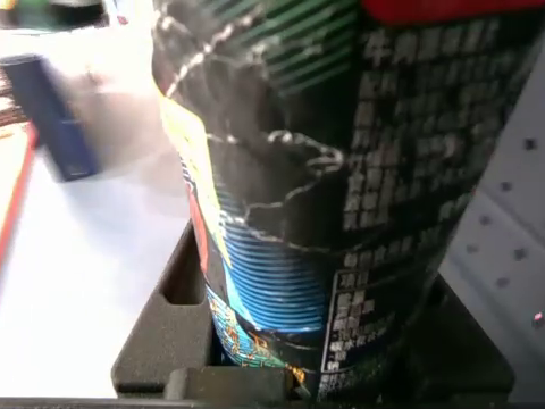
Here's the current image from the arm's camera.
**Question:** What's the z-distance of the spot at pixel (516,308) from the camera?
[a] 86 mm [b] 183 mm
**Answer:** [b] 183 mm

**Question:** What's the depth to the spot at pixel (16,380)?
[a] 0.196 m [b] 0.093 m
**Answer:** [a] 0.196 m

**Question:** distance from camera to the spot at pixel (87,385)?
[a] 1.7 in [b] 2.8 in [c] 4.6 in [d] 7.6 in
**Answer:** [d] 7.6 in

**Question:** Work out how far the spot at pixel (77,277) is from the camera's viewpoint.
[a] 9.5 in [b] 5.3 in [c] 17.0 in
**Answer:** [a] 9.5 in

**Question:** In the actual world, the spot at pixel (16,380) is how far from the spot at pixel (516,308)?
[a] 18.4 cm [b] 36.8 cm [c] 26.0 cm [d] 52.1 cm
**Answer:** [c] 26.0 cm

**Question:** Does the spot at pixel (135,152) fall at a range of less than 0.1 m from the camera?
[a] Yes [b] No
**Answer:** [b] No

